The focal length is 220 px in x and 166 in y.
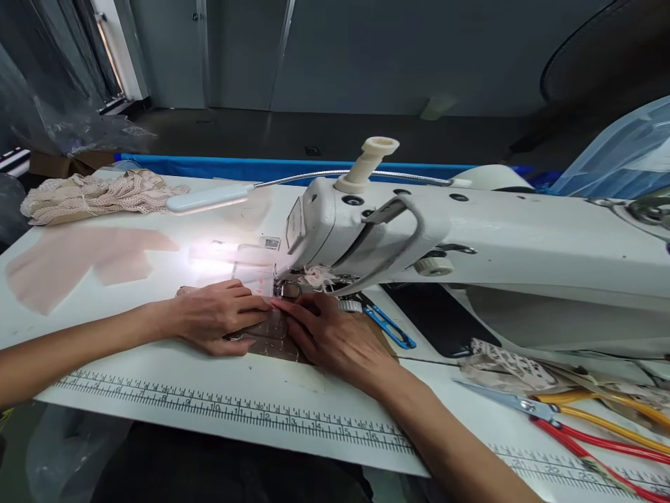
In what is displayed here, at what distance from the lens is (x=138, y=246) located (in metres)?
0.27

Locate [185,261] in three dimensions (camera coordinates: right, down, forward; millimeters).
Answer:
(-215, 22, 288)

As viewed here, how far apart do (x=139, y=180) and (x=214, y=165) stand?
280 mm

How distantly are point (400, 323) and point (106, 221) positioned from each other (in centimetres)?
51.0

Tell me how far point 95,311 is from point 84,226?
216 millimetres

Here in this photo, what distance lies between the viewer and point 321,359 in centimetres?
26.1

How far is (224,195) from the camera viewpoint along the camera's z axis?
0.19m

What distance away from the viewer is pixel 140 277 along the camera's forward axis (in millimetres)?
239

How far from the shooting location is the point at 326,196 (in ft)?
0.51

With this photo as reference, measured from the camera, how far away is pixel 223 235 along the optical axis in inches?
13.81

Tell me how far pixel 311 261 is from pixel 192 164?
22.48 inches

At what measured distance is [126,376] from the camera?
173 mm

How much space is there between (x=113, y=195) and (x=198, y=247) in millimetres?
190

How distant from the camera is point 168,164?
0.47 m

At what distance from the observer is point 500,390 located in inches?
14.17

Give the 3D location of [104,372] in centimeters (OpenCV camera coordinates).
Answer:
(-23.3, 18.5, 16.3)

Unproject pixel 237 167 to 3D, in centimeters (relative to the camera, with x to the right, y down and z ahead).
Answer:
(-23.1, -29.7, 53.4)

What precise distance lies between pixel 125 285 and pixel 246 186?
25.2cm
